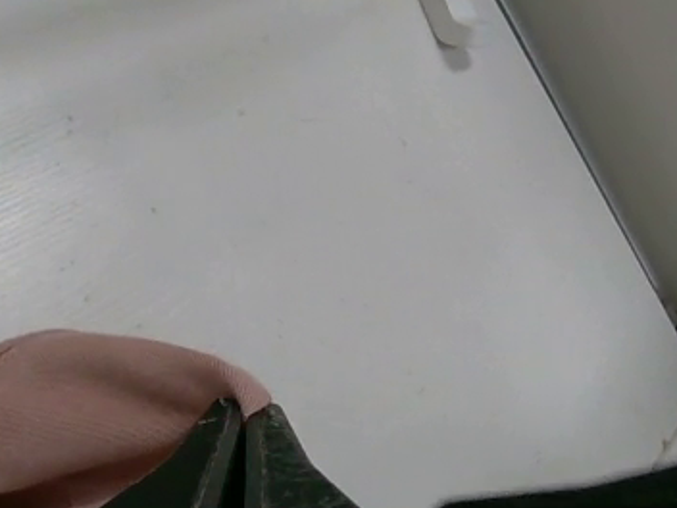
Depth reading at the spot at pixel column 206, row 314?
a. 71.6 centimetres
b. 136.0 centimetres
c. 37.7 centimetres
=> c.
Find the distance between the spot at pixel column 77, row 220 and the camera.
a. 34.9 centimetres
b. 79.7 centimetres
c. 52.7 centimetres
d. 120.6 centimetres
=> a.
Between the spot at pixel column 258, row 428 and the spot at pixel column 376, row 474, what's closest to the camera?
a. the spot at pixel column 258, row 428
b. the spot at pixel column 376, row 474
=> a.
The spot at pixel column 308, row 370: less than 20 centimetres from camera?
a. Yes
b. No
=> b.
